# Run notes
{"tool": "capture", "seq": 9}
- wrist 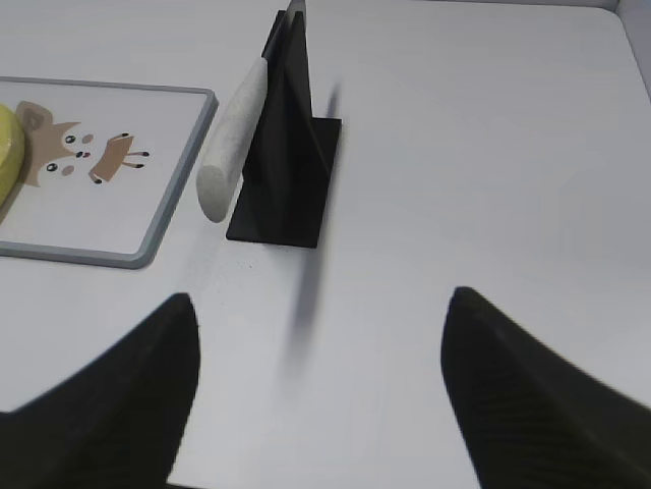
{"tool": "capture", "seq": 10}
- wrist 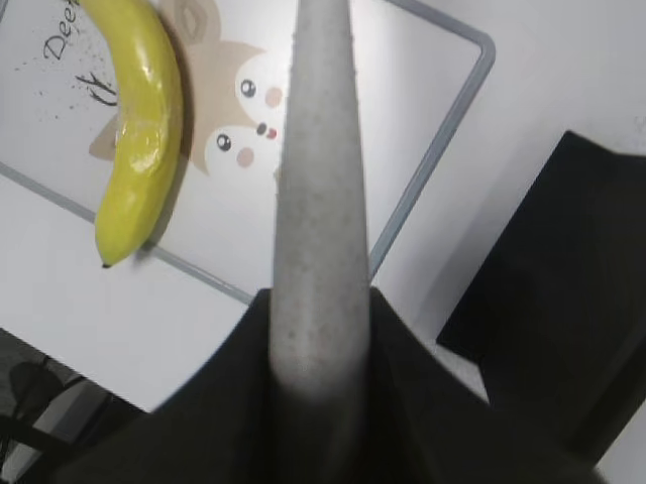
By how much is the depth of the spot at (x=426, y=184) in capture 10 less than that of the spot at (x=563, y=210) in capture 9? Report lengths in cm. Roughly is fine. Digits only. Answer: 12
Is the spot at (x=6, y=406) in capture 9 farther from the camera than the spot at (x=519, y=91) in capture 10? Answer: yes
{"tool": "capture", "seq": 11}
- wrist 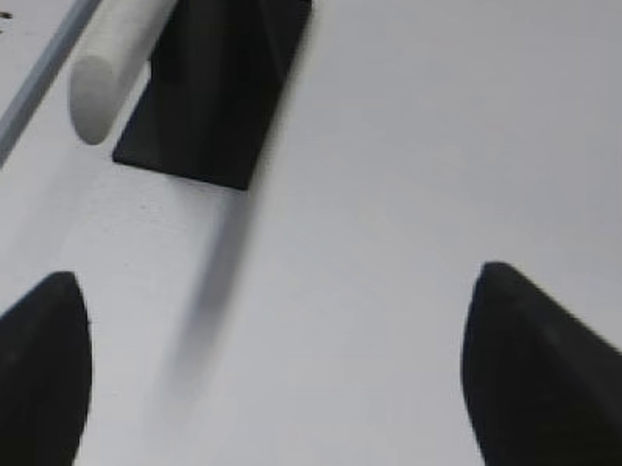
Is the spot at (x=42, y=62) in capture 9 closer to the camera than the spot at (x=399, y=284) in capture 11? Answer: no
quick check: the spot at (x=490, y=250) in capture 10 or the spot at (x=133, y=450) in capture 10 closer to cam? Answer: spot at (x=133, y=450) in capture 10
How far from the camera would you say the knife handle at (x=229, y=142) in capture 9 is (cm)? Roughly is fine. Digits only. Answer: 29
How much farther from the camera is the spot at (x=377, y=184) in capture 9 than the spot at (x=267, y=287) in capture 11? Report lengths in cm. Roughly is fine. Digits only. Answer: 7
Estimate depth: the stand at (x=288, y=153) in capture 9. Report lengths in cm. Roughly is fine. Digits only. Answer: 42
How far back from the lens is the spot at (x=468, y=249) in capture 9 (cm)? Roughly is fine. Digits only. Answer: 41
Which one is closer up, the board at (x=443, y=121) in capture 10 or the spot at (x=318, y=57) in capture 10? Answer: spot at (x=318, y=57) in capture 10
